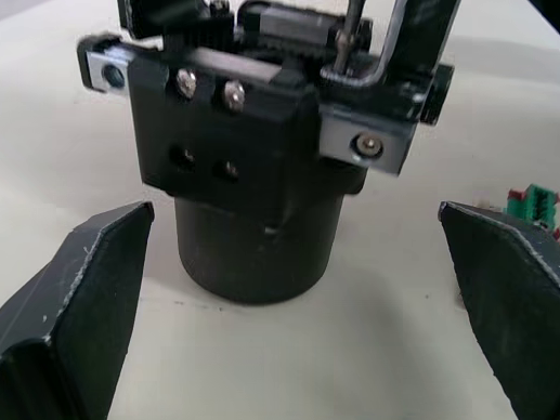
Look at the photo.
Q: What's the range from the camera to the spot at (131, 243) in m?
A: 0.090
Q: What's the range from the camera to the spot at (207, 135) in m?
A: 0.078
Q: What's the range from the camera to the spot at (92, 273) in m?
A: 0.068
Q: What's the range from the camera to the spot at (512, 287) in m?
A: 0.074
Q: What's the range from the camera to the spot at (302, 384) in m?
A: 0.104
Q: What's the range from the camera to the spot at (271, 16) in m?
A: 0.105
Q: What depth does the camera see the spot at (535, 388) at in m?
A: 0.069
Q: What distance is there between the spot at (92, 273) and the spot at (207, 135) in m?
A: 0.031
